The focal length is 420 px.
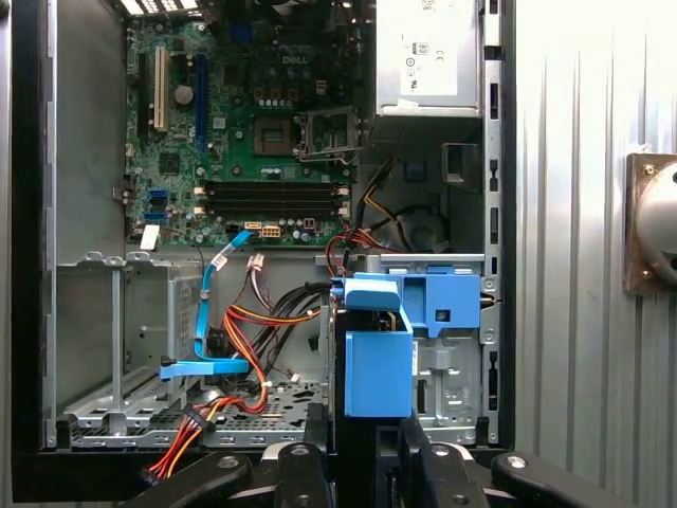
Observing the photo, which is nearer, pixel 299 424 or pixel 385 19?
pixel 385 19

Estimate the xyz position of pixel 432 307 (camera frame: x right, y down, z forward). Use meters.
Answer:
(0.067, 0.034, 0.301)

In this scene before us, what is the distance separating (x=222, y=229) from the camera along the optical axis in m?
0.448

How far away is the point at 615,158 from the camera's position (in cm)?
48.1

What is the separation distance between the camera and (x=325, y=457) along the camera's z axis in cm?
11.6

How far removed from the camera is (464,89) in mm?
314

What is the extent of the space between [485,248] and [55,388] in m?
0.327

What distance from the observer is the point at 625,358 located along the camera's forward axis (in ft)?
1.584

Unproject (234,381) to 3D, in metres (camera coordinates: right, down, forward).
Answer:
(-0.100, 0.117, 0.400)

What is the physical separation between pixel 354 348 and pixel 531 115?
18.09 inches

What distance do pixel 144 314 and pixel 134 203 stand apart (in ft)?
0.400

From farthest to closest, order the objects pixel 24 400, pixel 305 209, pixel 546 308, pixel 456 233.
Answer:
1. pixel 546 308
2. pixel 305 209
3. pixel 456 233
4. pixel 24 400

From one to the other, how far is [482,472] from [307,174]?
0.380 metres

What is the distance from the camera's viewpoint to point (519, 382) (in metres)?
0.479

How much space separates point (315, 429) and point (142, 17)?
48.8cm

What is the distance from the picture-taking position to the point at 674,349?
1.589 feet

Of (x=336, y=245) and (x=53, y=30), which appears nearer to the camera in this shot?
(x=53, y=30)

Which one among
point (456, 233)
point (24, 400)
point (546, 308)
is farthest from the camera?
point (546, 308)

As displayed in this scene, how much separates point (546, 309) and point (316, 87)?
14.14 inches

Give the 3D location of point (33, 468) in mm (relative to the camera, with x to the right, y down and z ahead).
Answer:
(-213, 146, 289)

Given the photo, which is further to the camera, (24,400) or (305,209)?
(305,209)

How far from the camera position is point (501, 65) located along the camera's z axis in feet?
1.004

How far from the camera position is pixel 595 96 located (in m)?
0.481
